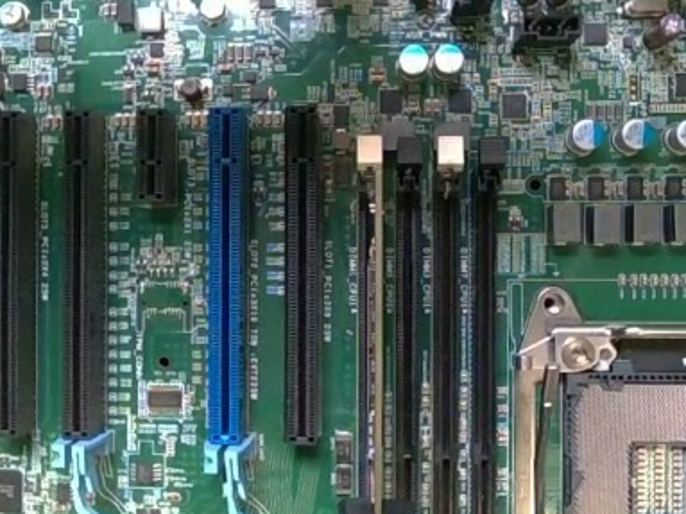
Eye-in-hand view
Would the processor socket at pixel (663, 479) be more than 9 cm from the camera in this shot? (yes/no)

yes

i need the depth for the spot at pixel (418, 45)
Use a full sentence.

The spot at pixel (418, 45) is at a depth of 18.6 cm.

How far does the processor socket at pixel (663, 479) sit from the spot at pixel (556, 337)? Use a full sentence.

A string stretched from the spot at pixel (556, 337) to the processor socket at pixel (663, 479) would measure 4.8 cm.

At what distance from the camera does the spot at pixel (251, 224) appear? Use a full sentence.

As far as I can tell, the spot at pixel (251, 224) is 19.7 cm from the camera.

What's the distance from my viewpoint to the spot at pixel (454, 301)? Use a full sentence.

The distance from the camera to the spot at pixel (454, 301) is 19.3 cm.

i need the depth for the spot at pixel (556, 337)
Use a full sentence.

In camera coordinates, the spot at pixel (556, 337) has a depth of 19.0 cm.

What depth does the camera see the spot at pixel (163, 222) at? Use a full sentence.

The camera depth at the spot at pixel (163, 222) is 19.8 cm.

